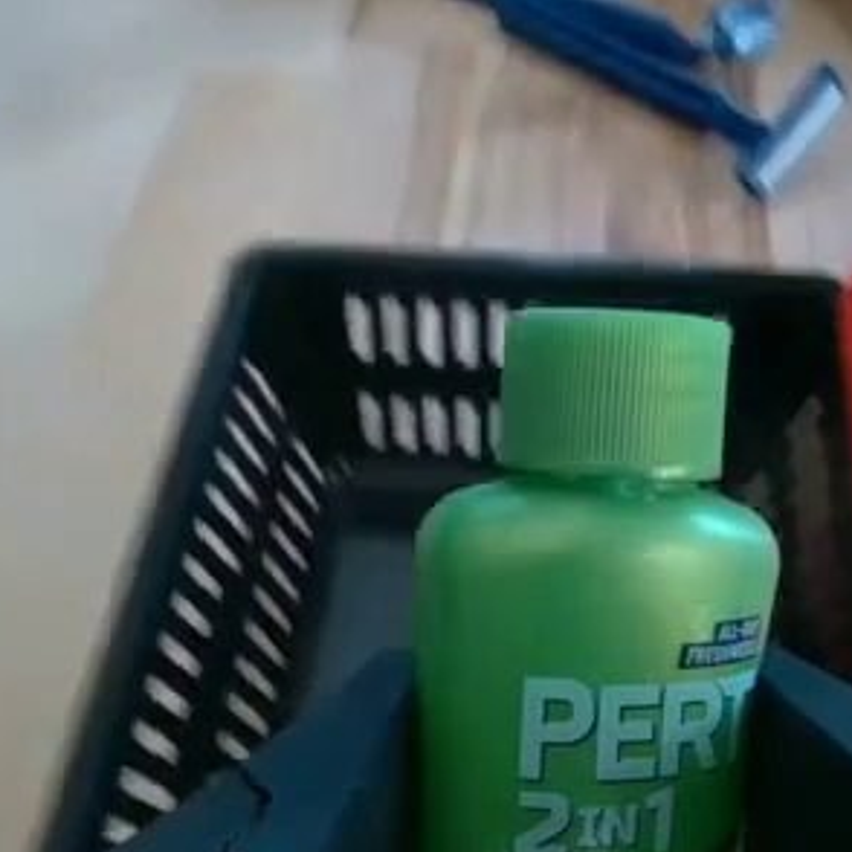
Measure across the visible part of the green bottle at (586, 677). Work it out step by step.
True span ≈ 3.2 cm
Opposite edges: (418, 671), (751, 683)
Apparent span = √((751 - 418)² + (683 - 671)²) = 333 px
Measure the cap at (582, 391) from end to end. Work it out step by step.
True span ≈ 2.1 cm
Opposite edges: (502, 387), (722, 398)
Apparent span = √((722 - 502)² + (398 - 387)²) = 220 px
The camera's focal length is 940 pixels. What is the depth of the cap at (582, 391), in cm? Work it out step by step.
Distance = focal length · true span / apparent span = 940 · 2.1 / 220 = 9.0 cm
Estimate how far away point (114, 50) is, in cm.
30.0
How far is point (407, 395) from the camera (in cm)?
19.4
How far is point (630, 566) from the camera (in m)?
0.082
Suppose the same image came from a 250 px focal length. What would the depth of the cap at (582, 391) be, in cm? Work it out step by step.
Distance = focal length · true span / apparent span = 250 · 2.1 / 220 = 2.4 cm
